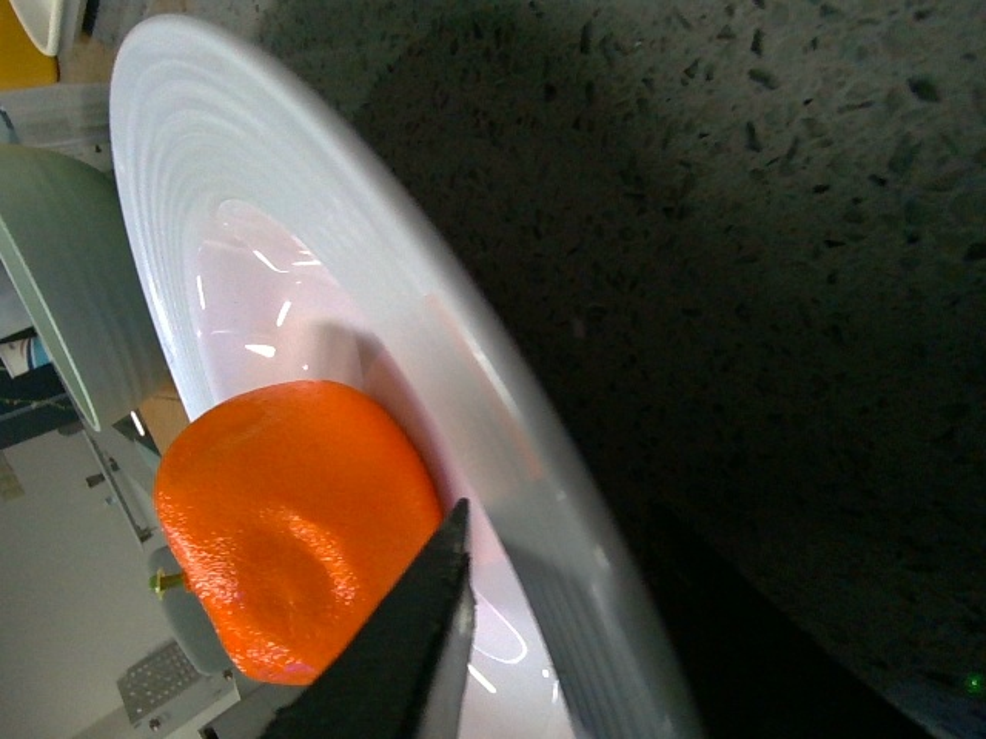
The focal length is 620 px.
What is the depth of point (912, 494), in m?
0.074
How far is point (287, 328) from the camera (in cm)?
17.0
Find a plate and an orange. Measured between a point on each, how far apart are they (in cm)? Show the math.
Plate: pixel (288, 262), depth: about 14.7 cm
Orange: pixel (296, 501), depth: about 12.5 cm
Gap in the image plane: about 5.4 cm
Depth gap = 14.7 - 12.5 = 2.2 cm
Straight-line distance = sqrt(gap in the image plane^2 + depth gap^2) = sqrt(5.4^2 + 2.2^2) = 5.8 cm
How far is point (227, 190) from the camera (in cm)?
12.1
